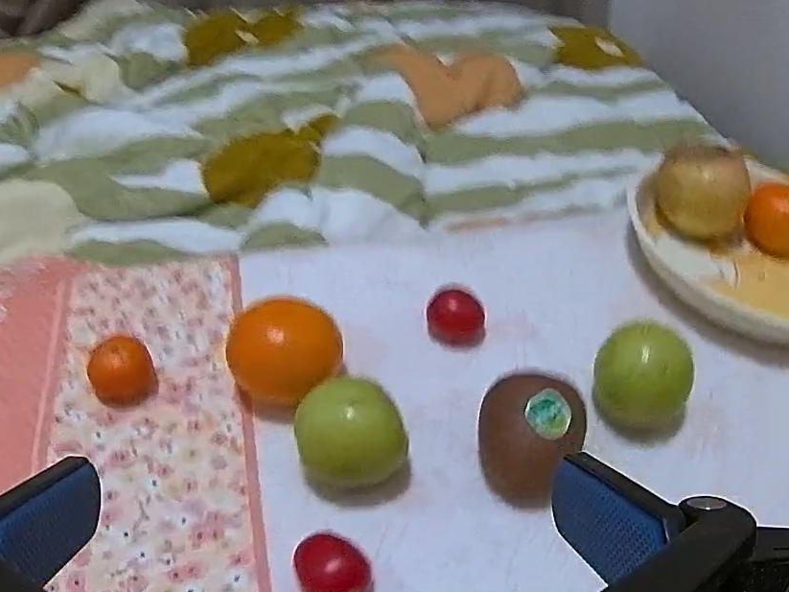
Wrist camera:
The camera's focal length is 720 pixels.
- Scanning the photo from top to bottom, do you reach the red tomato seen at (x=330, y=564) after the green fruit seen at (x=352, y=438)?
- Yes
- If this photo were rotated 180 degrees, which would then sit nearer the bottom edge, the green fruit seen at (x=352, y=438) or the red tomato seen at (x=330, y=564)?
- The green fruit
